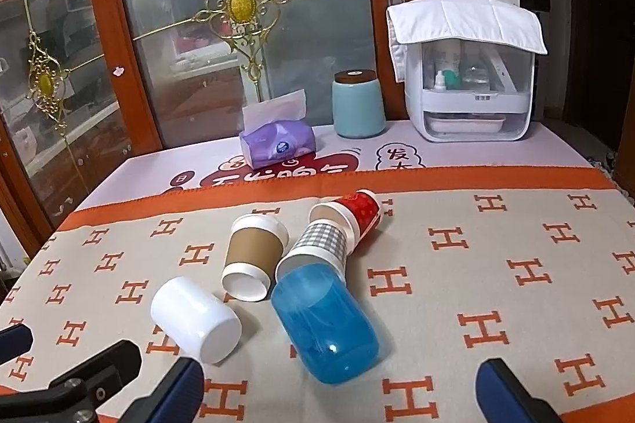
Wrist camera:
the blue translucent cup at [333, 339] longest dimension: 115 mm
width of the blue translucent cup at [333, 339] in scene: 68 mm
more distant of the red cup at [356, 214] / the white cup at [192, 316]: the red cup
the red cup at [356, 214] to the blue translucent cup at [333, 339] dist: 173 mm
